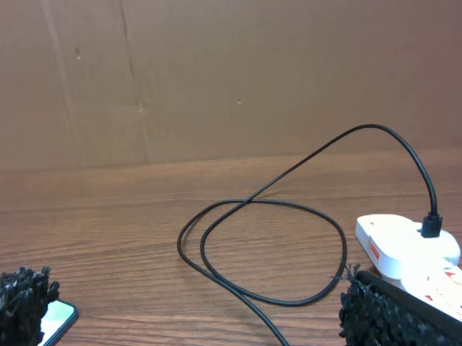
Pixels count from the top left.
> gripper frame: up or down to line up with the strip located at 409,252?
down
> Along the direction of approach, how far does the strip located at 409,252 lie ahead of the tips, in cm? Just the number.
14.9
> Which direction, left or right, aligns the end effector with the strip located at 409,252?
right
